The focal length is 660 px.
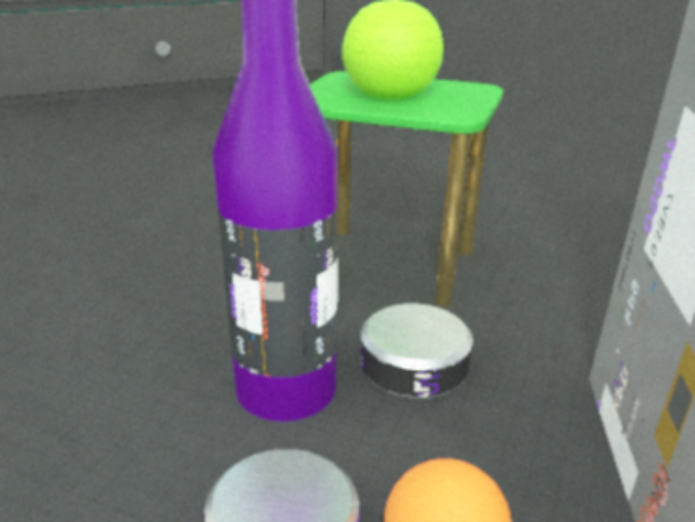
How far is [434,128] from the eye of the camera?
0.528 meters

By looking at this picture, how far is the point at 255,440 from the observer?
44.6 centimetres

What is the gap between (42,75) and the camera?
3.819 ft

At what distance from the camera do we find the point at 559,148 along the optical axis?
3.264 feet

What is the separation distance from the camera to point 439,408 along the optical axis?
47.8 centimetres

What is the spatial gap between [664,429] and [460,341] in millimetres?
163

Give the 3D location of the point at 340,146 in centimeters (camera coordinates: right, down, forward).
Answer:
(-0.7, -11.5, 68.4)

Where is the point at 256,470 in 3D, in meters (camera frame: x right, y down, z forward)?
(-0.053, 0.121, 0.375)

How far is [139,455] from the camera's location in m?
0.431

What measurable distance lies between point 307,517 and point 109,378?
231 mm

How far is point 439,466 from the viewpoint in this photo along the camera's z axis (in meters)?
0.341

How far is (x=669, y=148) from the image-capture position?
0.394m

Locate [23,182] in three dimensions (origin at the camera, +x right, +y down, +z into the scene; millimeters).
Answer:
(-417, -100, 854)

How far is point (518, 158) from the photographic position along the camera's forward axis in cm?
95.7
